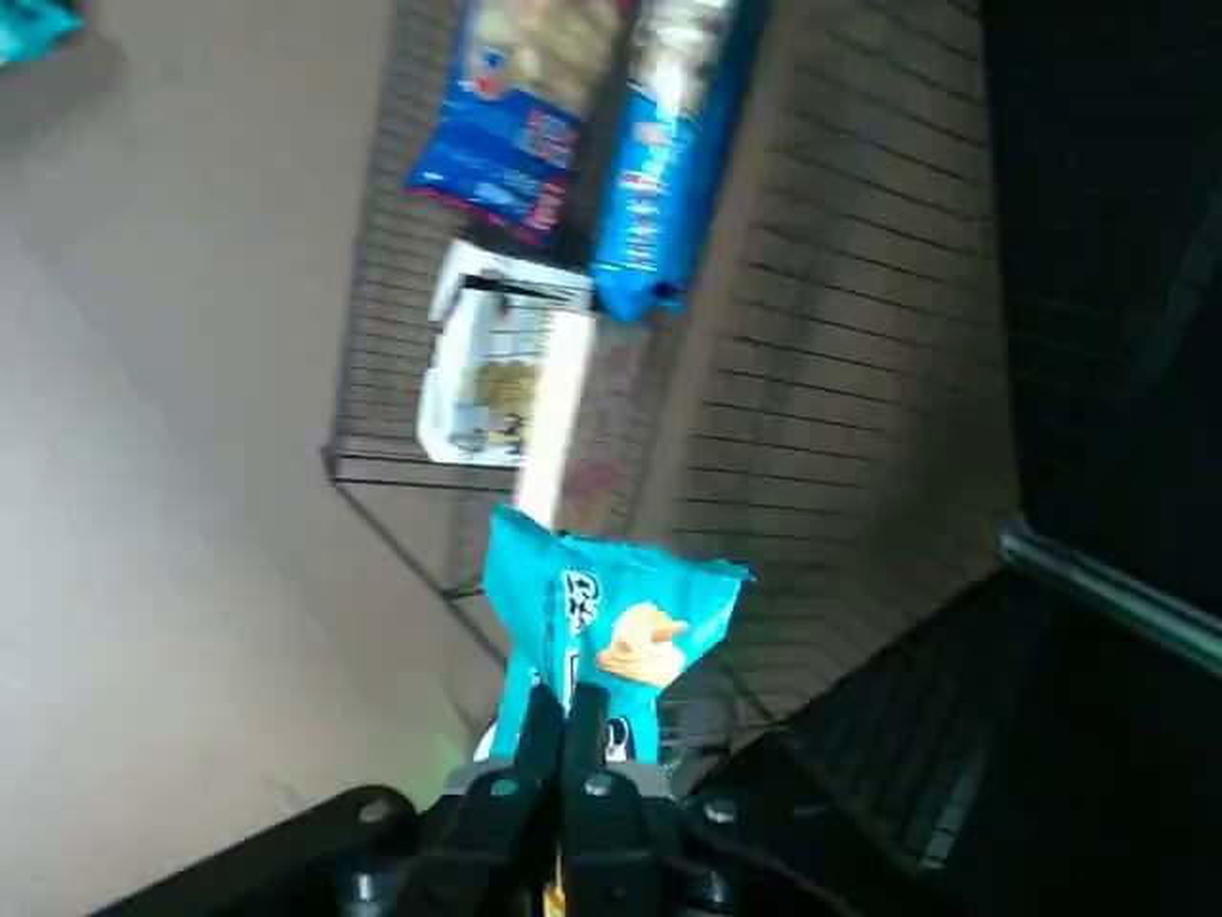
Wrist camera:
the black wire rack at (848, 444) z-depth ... 78.4 cm
